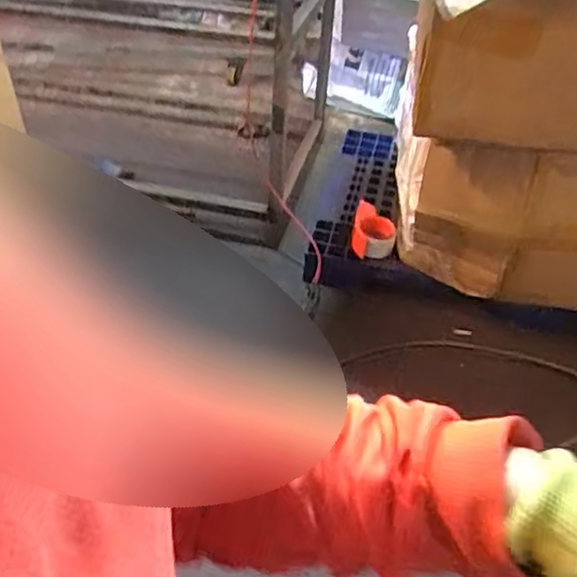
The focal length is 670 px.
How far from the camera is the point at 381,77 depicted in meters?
2.240

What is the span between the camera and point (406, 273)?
1.503m

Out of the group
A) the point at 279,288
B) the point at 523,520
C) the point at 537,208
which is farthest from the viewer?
the point at 279,288

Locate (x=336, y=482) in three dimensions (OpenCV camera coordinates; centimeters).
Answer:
(2.3, 9.4, 33.0)

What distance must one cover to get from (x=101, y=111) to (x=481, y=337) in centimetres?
147.0

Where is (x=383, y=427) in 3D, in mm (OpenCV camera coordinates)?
(47, 69, 337)

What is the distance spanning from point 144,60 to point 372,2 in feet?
3.049

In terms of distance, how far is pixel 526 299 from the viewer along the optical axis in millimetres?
1454

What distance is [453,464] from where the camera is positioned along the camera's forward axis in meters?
0.319

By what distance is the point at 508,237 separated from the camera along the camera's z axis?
1.364m

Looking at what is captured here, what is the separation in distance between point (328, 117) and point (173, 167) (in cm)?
58.7

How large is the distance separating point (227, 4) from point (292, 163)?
2.033ft

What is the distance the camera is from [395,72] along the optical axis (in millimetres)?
2144

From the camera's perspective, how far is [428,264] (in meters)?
1.495

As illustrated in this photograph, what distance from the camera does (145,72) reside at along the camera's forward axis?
232.3 centimetres

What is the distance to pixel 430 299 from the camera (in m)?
1.518

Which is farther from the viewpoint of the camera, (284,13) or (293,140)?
(293,140)

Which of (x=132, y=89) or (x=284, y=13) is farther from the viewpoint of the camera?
(x=132, y=89)

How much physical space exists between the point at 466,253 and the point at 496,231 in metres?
0.087

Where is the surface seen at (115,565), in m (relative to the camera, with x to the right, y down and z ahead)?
(-0.053, 0.084, 0.206)

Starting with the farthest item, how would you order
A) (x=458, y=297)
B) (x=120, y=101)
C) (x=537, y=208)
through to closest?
(x=120, y=101)
(x=458, y=297)
(x=537, y=208)

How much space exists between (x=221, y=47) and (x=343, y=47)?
40.6 cm

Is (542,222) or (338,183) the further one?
(338,183)
